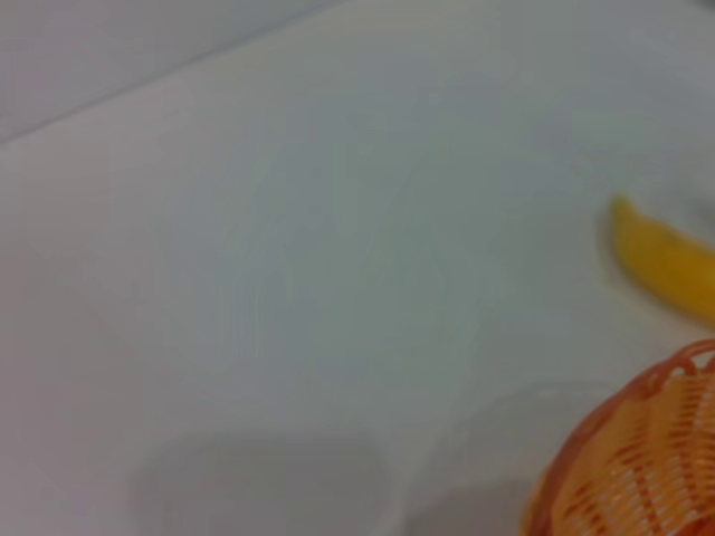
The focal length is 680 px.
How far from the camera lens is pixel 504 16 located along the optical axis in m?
0.671

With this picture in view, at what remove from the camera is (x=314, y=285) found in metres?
0.381

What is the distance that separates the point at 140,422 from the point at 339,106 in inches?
11.57

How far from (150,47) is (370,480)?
1.032 ft

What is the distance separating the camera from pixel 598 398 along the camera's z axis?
0.363 m

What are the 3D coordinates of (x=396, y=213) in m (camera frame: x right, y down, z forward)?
(0.030, -0.037, 0.438)

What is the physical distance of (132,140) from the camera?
17.29 inches

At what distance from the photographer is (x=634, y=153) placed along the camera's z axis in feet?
1.774

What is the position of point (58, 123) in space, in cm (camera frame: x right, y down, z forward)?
(-18.0, -9.1, 42.4)

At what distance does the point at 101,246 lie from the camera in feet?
1.222

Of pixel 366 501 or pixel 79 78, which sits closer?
pixel 366 501

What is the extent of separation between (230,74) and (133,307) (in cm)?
23.4

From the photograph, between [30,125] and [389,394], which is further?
[30,125]

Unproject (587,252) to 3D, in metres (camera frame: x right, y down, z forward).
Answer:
(0.155, -0.012, 0.447)

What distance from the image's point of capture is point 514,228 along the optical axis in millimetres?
450

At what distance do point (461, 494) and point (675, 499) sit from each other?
92 mm

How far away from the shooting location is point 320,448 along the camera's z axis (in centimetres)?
31.1

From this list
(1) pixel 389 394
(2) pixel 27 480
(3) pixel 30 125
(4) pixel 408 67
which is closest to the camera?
(2) pixel 27 480

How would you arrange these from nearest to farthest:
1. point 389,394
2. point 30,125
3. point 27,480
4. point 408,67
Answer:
point 27,480 → point 389,394 → point 30,125 → point 408,67

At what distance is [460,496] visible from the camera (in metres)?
0.308

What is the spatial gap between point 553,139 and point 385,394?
0.292 metres

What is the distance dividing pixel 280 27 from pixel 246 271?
0.269 meters

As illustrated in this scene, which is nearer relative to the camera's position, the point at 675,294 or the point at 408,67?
the point at 675,294
